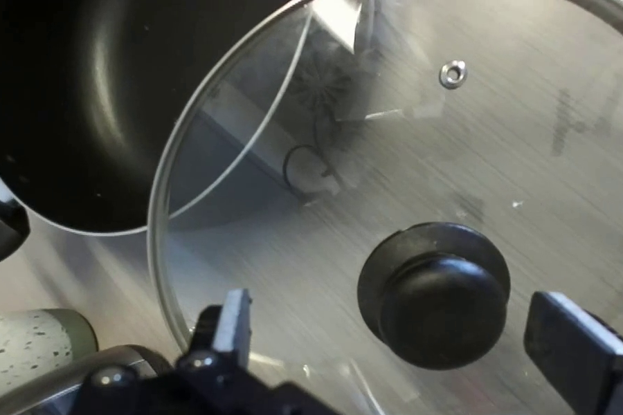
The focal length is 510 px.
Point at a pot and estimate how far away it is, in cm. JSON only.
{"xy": [82, 70], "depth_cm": 38.4}
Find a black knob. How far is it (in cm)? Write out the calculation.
Position in the image: (432, 282)
Endpoints: (359, 283), (506, 306)
Size in pixels = sqrt((506 - 359)**2 + (306 - 283)**2) = 149 px
Actual size ~ 5.4 cm
Depth = focal length * actual size / size in pixels = 510 * 5.4 / 149 = 18.5 cm
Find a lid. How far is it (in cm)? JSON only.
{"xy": [423, 168], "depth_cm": 29.9}
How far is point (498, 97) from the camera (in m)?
0.277
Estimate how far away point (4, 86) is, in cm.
33.8
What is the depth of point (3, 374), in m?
0.337
